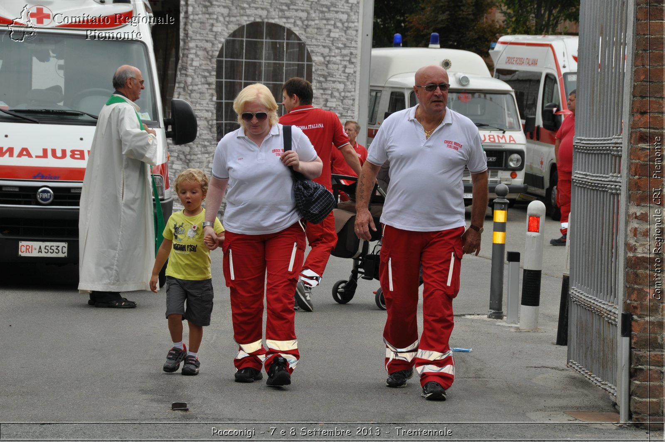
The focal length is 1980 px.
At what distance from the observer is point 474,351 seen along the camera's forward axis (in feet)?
47.5

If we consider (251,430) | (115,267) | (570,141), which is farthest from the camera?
(570,141)

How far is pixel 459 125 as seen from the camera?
11.9 metres

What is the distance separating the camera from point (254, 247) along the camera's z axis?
1202 centimetres

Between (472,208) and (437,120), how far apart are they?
73 cm

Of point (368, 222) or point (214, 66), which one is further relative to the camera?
point (214, 66)

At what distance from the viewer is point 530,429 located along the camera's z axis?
10164 mm

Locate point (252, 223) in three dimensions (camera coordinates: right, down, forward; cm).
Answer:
(-48, 1, 1191)

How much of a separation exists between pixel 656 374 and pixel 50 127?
9.29m

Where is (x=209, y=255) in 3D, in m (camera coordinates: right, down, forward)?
(-0.78, 0.21, 12.44)

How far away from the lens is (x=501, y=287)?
1755 cm

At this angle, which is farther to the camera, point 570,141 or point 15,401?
point 570,141

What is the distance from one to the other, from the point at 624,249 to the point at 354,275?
820cm

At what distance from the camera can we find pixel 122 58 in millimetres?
19906

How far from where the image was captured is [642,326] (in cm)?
1037

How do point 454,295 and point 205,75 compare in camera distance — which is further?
point 205,75

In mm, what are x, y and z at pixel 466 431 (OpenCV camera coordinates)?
(676, 1066, 10000)

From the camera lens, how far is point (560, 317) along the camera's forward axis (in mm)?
14891

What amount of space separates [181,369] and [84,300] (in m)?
5.70

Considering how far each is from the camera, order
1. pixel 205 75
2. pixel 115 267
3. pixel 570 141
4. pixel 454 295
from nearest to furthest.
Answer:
pixel 454 295 → pixel 115 267 → pixel 570 141 → pixel 205 75

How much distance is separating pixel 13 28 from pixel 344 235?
4265 mm

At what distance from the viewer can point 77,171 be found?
716 inches

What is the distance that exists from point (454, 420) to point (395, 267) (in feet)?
5.40
